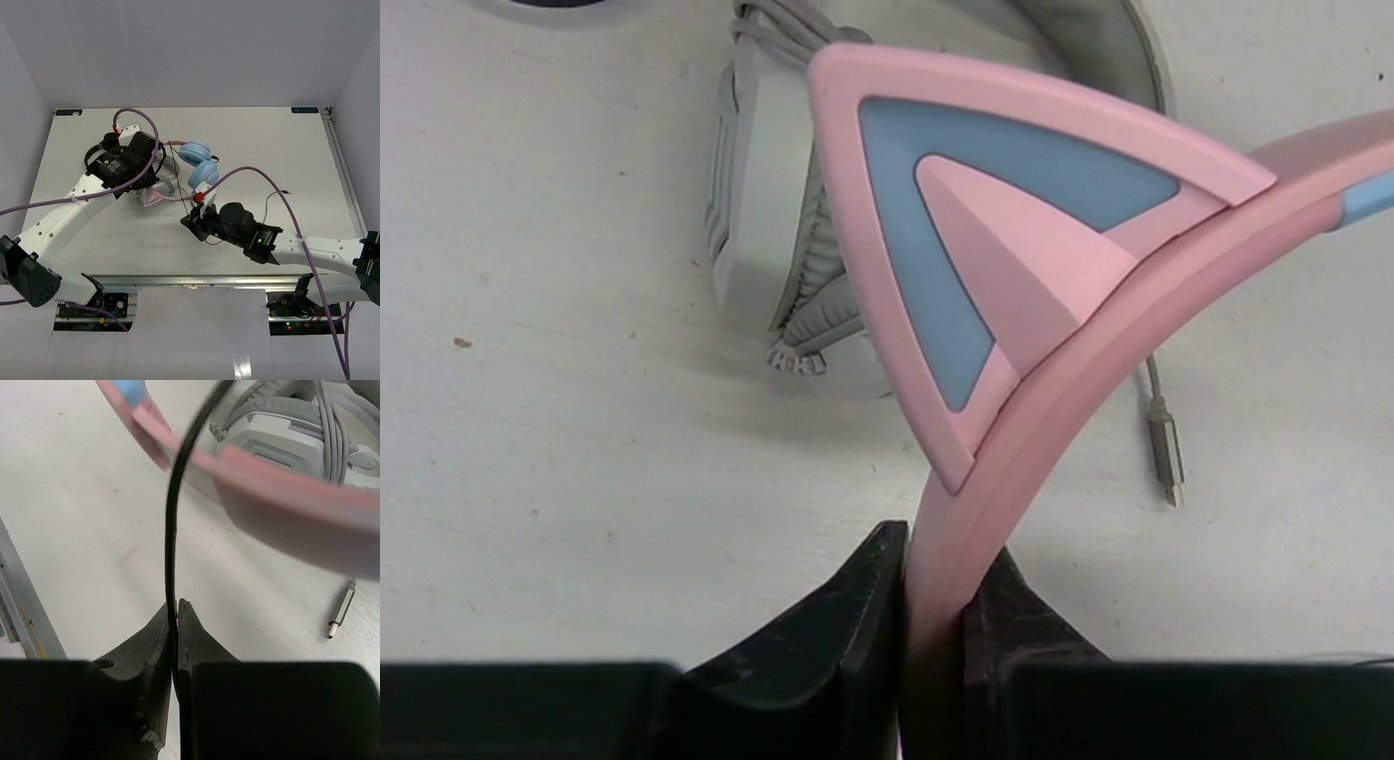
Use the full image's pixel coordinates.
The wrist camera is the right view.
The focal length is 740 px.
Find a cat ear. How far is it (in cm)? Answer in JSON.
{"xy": [1019, 209], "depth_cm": 8.4}
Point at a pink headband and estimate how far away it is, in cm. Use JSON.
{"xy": [1113, 329], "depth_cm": 8.6}
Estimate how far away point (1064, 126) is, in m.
0.080
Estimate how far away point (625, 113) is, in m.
0.314
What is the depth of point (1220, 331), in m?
0.370
